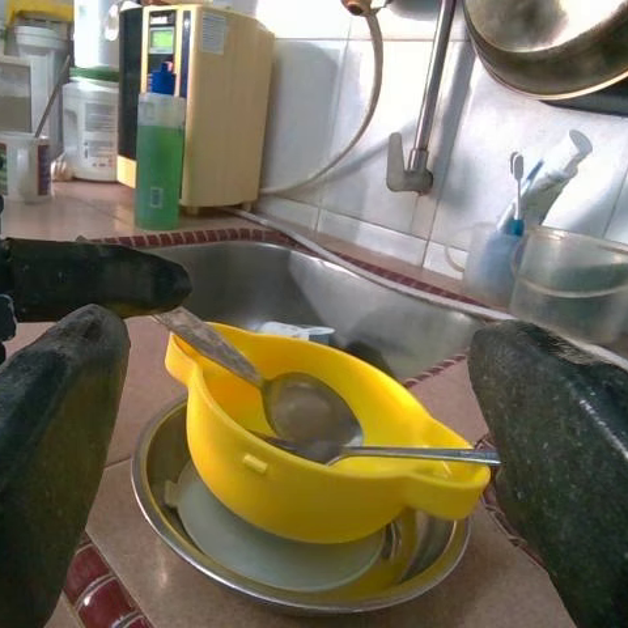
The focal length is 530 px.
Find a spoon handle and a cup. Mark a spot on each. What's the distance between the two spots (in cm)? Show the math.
Spoon handle: pixel (181, 321), depth ≈ 23.5 cm
Cup: pixel (24, 169), depth ≈ 74.2 cm
Difference in the image plane ≈ 35.3 cm
Depth difference = 74.2 − 23.5 = 50.7 cm
Straight-line distance = √(difference in the image plane² + depth difference²) = √(35.3² + 50.7²) = 61.8 cm
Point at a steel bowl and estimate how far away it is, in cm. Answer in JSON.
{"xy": [425, 546], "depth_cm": 20.5}
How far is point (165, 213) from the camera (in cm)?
70.2
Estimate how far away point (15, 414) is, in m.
0.061
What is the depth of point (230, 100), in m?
0.759
